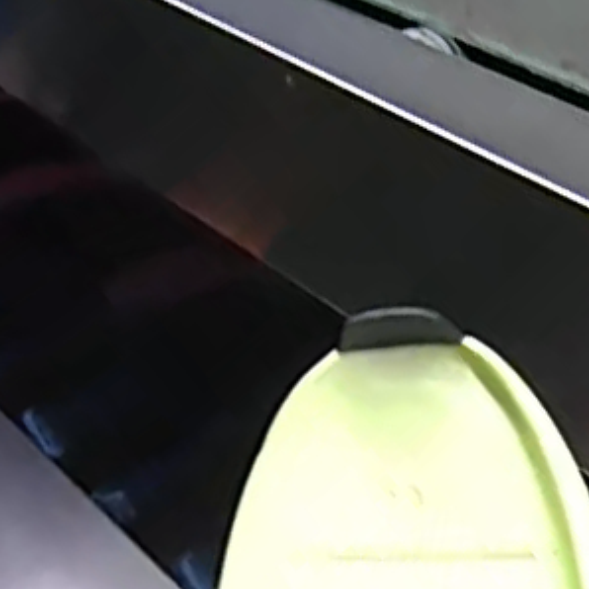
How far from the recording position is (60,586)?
2.337 feet

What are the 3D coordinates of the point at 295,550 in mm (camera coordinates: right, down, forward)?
(0, 65, 286)

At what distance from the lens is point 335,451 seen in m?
0.29

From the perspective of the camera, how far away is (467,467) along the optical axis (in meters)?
0.28

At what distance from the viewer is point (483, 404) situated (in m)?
0.28

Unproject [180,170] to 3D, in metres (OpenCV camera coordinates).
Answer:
(-0.081, -0.088, 0.783)

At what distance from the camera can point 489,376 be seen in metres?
0.28

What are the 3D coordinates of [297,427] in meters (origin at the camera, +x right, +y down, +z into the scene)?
(0.001, 0.034, 0.289)

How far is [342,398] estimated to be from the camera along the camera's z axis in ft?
0.94

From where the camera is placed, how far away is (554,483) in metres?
0.27

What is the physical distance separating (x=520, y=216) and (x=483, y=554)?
45.1 centimetres

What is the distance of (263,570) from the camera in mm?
286

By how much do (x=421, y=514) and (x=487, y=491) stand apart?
0.057ft

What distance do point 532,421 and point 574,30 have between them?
0.17 metres

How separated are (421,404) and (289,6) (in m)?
0.19

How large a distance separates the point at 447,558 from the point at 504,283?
45.5cm

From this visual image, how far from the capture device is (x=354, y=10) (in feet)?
1.32
